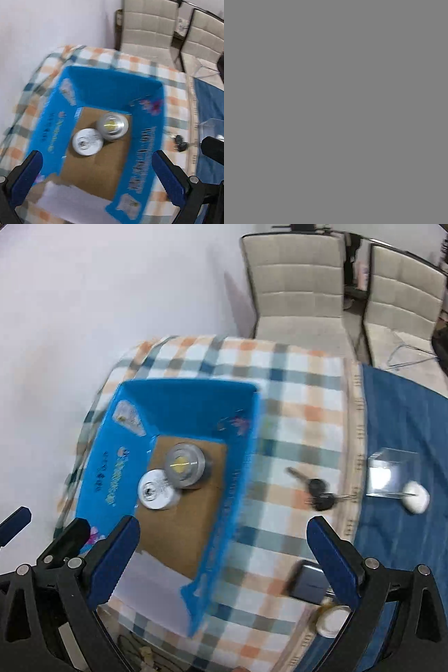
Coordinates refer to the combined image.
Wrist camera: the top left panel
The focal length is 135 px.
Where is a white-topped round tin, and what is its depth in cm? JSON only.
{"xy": [87, 142], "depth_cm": 30.5}
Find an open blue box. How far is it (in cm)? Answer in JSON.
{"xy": [141, 151], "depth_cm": 27.2}
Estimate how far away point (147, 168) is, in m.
0.229
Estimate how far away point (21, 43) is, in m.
0.281
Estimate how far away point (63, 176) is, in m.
0.304
